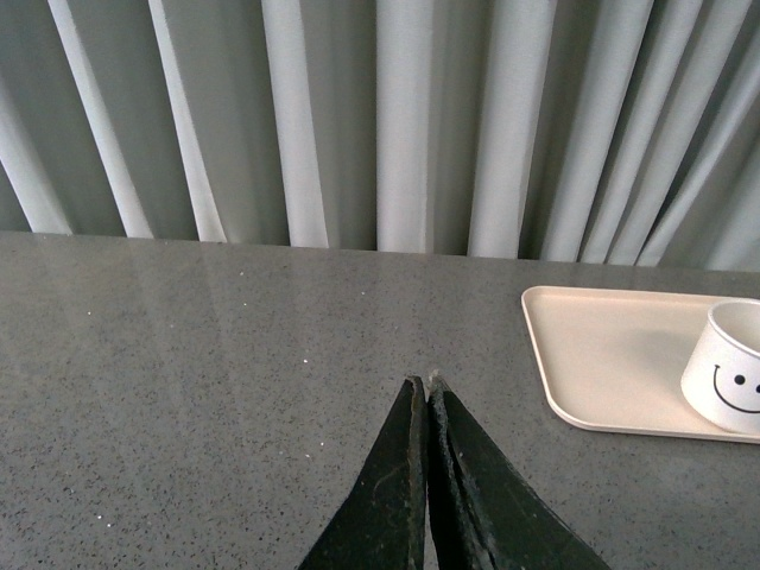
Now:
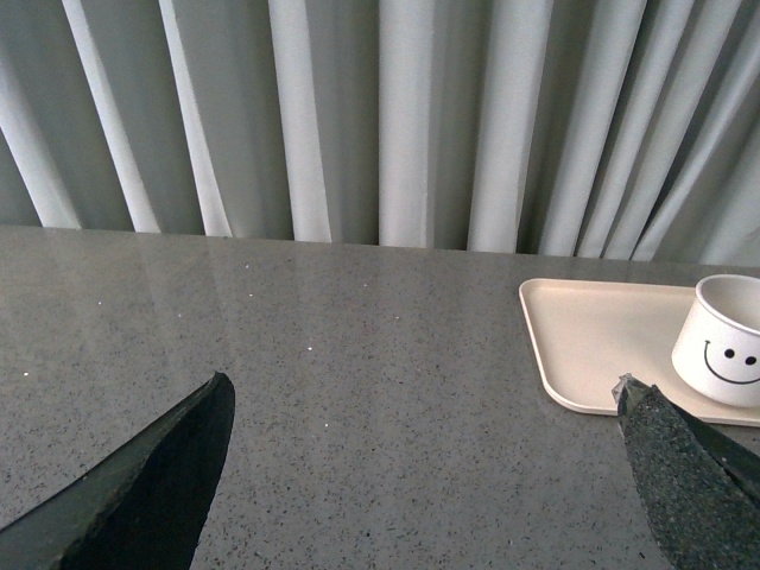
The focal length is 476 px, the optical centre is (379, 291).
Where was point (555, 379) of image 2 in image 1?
[559, 394]
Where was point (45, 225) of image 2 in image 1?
[35, 230]
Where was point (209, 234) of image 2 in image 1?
[203, 239]
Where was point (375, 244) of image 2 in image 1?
[373, 249]
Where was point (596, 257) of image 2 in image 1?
[600, 262]
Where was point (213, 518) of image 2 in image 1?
[202, 546]
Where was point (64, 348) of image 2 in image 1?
[51, 361]
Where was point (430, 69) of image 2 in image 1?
[429, 70]
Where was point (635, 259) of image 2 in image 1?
[640, 264]
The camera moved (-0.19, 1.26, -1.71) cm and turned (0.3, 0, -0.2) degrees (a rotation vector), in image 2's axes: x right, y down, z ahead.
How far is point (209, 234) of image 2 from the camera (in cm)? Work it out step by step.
Same point in image 1: (203, 239)
Lens distortion: small
Corrected for the turn = (203, 239) rotated by (-0.3, 0, 0.2) degrees = (203, 241)
Disparity in y = 241 - 234 = 7 px, too small to triangulate
Estimated depth ≈ 73.5 cm
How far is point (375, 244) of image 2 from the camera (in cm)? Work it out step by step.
Same point in image 1: (373, 249)
Lens distortion: small
Corrected for the turn = (373, 249) rotated by (-0.3, 0, 0.2) degrees = (373, 251)
Disparity in y = 251 - 244 = 7 px, too small to triangulate
Estimated depth ≈ 74.2 cm
